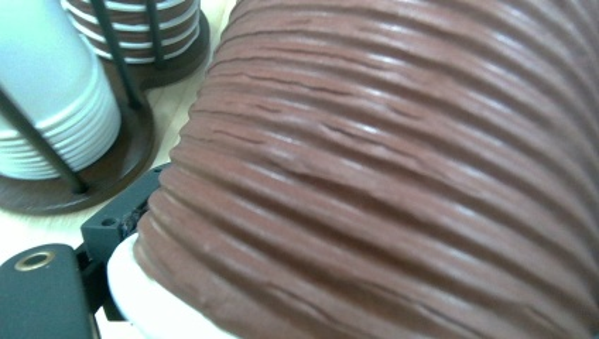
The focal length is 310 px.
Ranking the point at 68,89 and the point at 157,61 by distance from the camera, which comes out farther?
The point at 157,61.
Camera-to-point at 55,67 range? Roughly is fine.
130 mm.
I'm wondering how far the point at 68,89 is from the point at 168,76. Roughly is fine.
92 mm.
